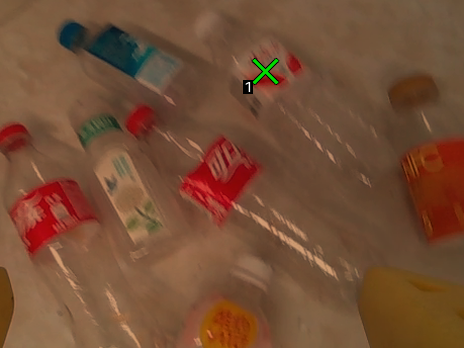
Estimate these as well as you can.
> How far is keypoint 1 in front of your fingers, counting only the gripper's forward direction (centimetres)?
27.2
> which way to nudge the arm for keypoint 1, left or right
right
